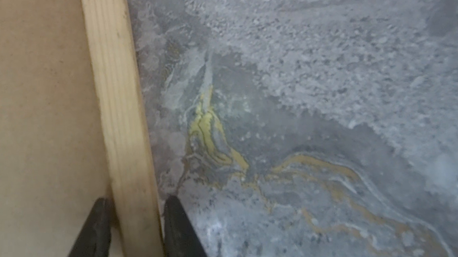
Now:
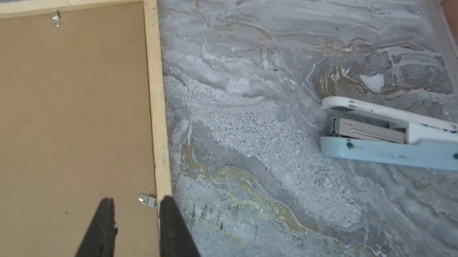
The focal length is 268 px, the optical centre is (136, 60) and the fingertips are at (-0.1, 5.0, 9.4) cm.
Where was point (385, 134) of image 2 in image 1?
out of view
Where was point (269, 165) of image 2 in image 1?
[400, 143]
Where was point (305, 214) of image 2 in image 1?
out of view
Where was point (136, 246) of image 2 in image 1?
out of view
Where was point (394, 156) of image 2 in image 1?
out of view
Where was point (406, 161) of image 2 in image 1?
out of view
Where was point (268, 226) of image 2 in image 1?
out of view
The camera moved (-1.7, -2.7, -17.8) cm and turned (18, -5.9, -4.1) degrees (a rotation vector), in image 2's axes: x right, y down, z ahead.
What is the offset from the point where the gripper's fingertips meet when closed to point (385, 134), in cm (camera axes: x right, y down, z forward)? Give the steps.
Match in image 1: out of view, so can't triangulate
Depth by eye ≈ 23.1 cm
Right of the camera ≈ 21.6 cm
Down from the camera ≈ 6.1 cm
From the fingertips = (right, down, depth) - fingertips = (21.6, 6.1, 23.1) - (-0.1, 5.0, 9.4) = (21.7, 1.1, 13.7) cm
Between the fingers? no
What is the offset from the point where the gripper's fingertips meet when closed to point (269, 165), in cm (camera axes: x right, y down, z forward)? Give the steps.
Match in image 1: (400, 143)
Lens distortion: small
With the camera's turn undone = (400, 143) rotated by (-18, 5.9, 4.1) degrees = (512, 298)
Disparity in x = 512 - 269 = 243 px
Pixels from centre = 512 - 136 = 376 px
Depth = (focal length * move right - pixels from centre * move ahead) / disparity = (268 * (-1.7) - 376 * (-17.8)) / 243 = (-455.6 - (-6692.8)) / 243 = 6237.2 / 243 = 25.7 cm
Right of the camera ≈ 12.9 cm
Down from the camera ≈ 9.5 cm
From the fingertips = (right, down, depth) - fingertips = (12.9, 9.5, 25.7) - (-0.1, 5.0, 9.4) = (13.0, 4.5, 16.3) cm
Between the fingers? no
